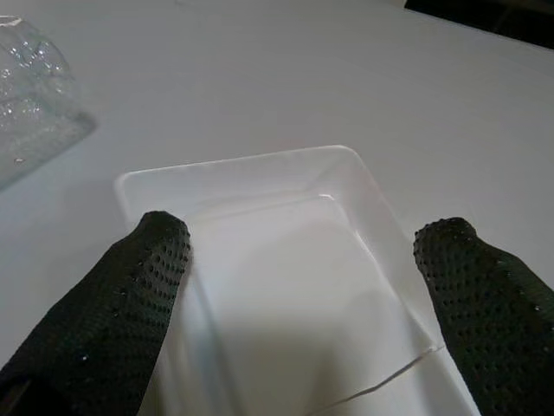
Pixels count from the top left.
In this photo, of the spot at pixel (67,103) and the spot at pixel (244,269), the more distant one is the spot at pixel (67,103).
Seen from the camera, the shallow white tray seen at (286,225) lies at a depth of 153 mm.
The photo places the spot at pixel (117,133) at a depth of 178 mm.
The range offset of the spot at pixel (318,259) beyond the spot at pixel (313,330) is 23 mm.
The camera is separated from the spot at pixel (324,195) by 176 mm.
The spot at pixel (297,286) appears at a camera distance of 130 mm.
